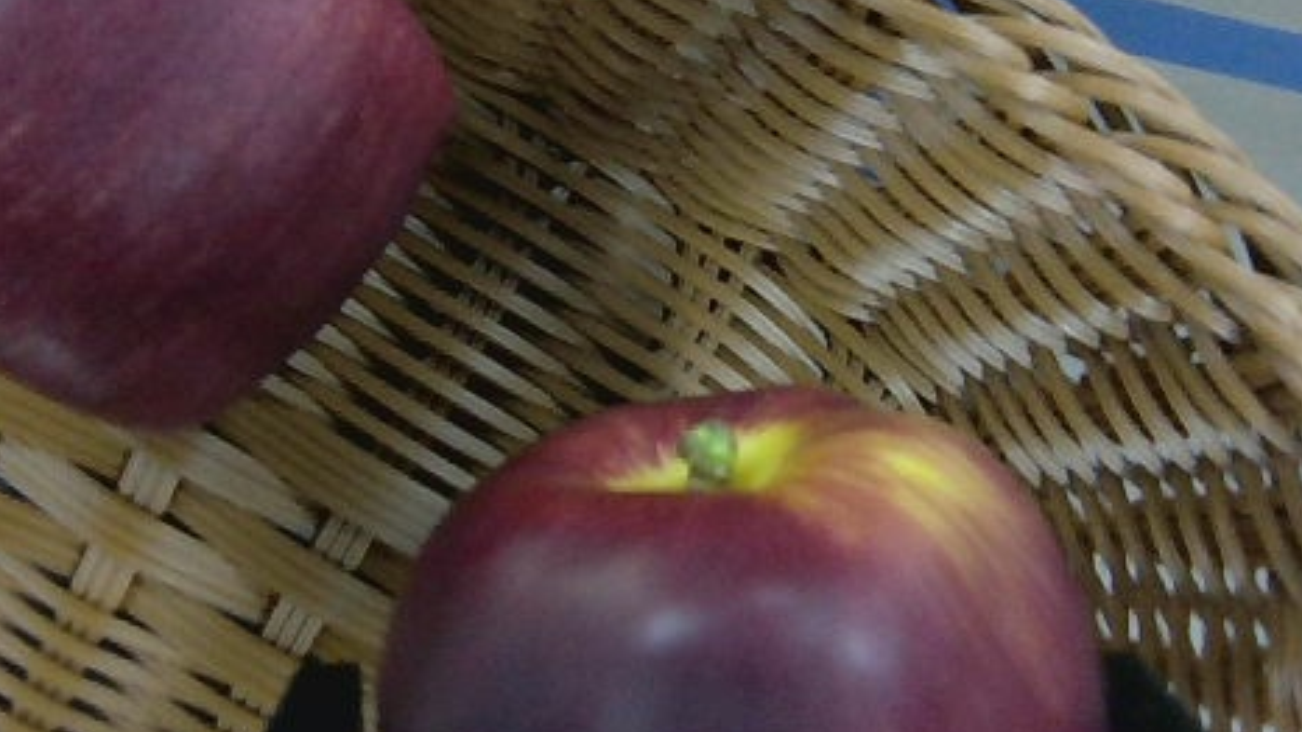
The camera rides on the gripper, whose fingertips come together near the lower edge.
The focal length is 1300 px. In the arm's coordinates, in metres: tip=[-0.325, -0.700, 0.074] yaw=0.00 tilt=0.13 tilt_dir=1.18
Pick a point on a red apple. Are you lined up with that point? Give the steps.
Red apple: pixel (792, 674)
Where the gripper would land: (710, 702)
Gap right in the image ≈ 0.004 m
Gap up in the image ≈ 0.016 m
Image right, in the arm's axes = (cos(yaw), sin(yaw)) = (cos(0.00), sin(0.00)) = (1.000, 0.000)
Image up, in the arm's axes = (-sin(yaw), cos(yaw)) = (0.000, 1.000)
Move = gap right × image right + gap up × image up = 0.004 × (1.000, 0.000) + 0.016 × (0.000, 1.000) = (0.004, 0.016) m
Target = tip + move = (-0.325, -0.700) + (0.004, 0.016) = (-0.321, -0.684) m
Length of the move = √(0.004² + 0.016²) = 0.016 m
Lined up (within 0.02 m)? 0.016 < 0.02, so yes
